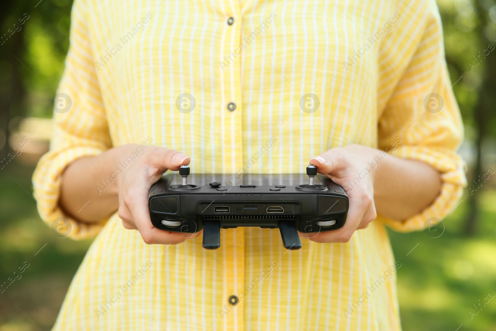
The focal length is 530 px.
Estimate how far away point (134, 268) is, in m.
0.587
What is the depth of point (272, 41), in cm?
57.6
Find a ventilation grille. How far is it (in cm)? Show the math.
Pixel: (249, 216)
Edges: (203, 216), (294, 216)
Span in the image = 294 - 203 = 91 px
Real span ~ 8.0 cm
Distance = focal length * real span / span in the image = 530 * 8.0 / 91 = 46.6 cm
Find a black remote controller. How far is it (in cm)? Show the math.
Pixel: (248, 204)
Edges: (148, 204), (347, 205)
Span in the image = sqrt((347 - 148)**2 + (205 - 204)**2) = 199 px
Real span ~ 17.7 cm
Distance = focal length * real span / span in the image = 530 * 17.7 / 199 = 47.1 cm
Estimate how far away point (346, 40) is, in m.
0.568
